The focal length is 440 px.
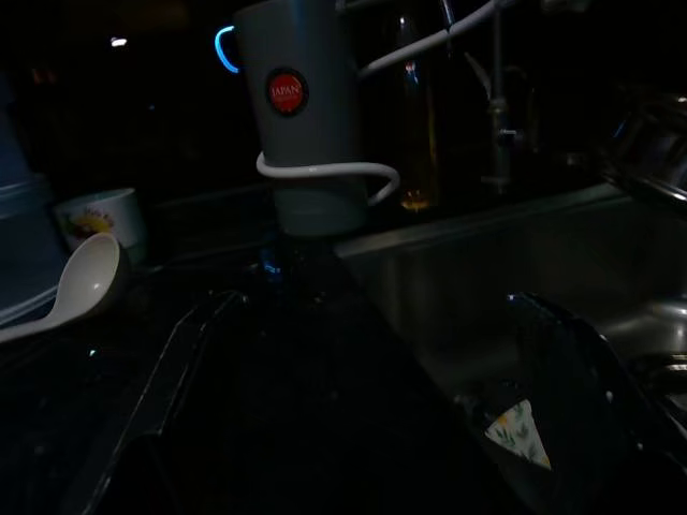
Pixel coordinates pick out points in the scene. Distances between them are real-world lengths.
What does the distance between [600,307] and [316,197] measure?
0.417m

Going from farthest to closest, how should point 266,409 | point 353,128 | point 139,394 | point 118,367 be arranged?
1. point 353,128
2. point 118,367
3. point 266,409
4. point 139,394

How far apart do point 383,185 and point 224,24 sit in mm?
258

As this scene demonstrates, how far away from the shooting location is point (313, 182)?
0.465 meters

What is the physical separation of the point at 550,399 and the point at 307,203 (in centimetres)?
41.0

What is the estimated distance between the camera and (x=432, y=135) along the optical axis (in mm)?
510

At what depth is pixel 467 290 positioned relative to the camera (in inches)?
21.06

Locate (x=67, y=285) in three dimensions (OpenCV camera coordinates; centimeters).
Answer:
(-24.3, 2.8, 38.0)

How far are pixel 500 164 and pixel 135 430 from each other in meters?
0.574

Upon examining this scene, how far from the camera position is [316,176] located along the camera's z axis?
45.9 centimetres

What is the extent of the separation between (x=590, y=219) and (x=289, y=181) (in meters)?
0.380

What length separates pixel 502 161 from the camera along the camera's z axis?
567mm

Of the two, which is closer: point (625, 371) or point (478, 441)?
point (625, 371)

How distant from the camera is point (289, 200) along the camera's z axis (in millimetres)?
484

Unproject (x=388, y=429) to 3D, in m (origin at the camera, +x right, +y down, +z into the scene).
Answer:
(0.018, 0.079, 0.195)

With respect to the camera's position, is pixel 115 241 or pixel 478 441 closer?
pixel 478 441

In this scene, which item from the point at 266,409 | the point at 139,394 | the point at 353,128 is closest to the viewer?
the point at 139,394

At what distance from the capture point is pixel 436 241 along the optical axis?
0.513 m

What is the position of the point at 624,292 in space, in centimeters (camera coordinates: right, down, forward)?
(37.6, 5.3, 59.1)

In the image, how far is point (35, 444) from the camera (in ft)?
0.736

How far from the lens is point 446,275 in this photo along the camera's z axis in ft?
1.713

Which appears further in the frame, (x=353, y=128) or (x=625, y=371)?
(x=353, y=128)

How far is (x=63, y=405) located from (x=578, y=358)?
28.1cm
